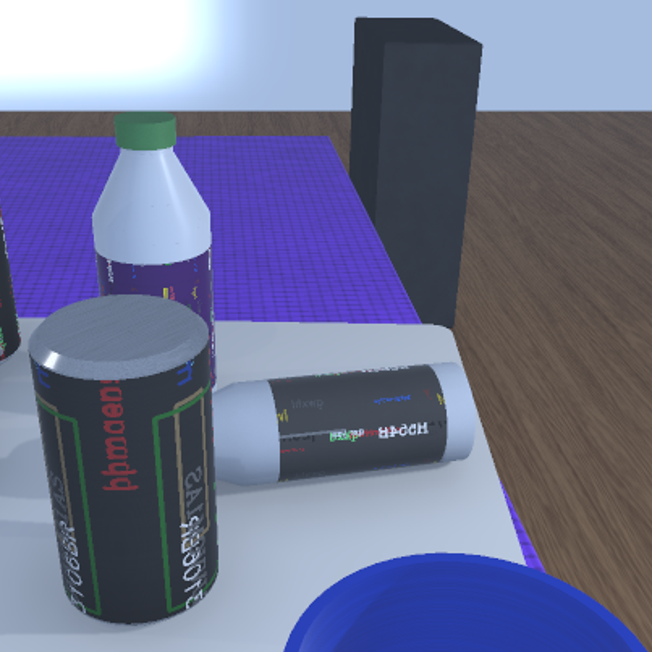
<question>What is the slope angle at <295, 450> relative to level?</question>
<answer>82 degrees</answer>
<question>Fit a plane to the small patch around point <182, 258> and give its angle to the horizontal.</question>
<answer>89 degrees</answer>
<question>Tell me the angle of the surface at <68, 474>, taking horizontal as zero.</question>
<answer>90 degrees</answer>
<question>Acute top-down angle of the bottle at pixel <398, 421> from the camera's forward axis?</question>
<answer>76 degrees</answer>
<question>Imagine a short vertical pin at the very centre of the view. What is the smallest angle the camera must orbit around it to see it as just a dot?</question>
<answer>64 degrees</answer>
